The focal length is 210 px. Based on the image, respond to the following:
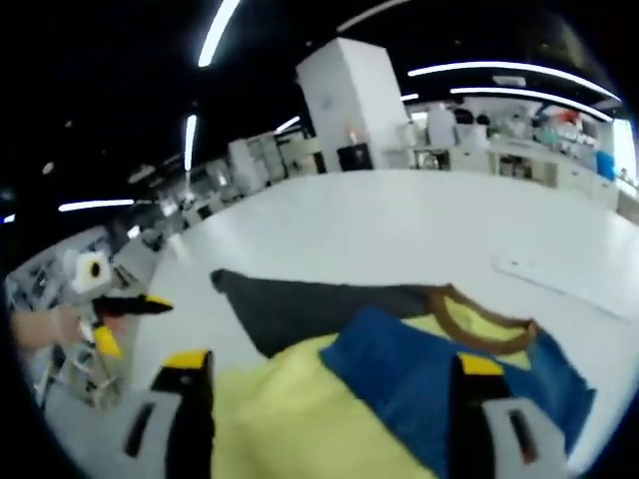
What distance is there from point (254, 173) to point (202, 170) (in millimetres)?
1465

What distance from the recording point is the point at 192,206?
14.761 ft

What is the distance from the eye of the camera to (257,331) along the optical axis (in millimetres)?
266

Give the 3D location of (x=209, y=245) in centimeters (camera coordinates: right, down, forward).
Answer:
(-44.6, -4.4, 69.4)

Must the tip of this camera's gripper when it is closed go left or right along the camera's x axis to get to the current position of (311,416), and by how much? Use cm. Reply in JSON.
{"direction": "left", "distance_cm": 2.7}

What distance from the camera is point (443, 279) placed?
0.852 ft

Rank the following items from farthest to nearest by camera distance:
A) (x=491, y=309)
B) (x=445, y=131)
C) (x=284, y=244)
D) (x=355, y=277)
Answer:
1. (x=445, y=131)
2. (x=284, y=244)
3. (x=355, y=277)
4. (x=491, y=309)

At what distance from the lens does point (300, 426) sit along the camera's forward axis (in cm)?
13.8

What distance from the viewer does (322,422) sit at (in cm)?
13.9

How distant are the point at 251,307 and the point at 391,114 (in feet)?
9.899

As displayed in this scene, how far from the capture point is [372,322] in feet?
0.745

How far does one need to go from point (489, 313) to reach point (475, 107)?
6401mm

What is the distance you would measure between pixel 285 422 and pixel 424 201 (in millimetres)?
564

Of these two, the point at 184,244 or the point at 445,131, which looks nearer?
the point at 184,244

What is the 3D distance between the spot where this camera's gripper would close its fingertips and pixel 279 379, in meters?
0.102

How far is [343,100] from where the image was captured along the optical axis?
2.110m

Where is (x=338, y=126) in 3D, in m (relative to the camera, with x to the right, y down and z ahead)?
(0.139, -1.754, 2.399)

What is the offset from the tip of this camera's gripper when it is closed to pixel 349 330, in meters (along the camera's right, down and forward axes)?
(0.013, 0.027, 0.099)

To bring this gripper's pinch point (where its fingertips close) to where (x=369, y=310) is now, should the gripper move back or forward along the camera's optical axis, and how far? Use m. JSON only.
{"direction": "forward", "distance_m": 0.116}

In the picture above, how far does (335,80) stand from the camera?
1.976m

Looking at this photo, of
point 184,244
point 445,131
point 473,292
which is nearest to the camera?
point 473,292

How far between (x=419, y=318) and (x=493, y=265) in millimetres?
159

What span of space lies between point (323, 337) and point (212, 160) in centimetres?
589.0

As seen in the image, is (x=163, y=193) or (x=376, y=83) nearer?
(x=376, y=83)

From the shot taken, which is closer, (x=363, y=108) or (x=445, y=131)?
(x=445, y=131)

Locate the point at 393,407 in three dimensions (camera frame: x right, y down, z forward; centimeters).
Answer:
(5.4, 12.5, 13.6)

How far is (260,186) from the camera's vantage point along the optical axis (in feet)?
17.417
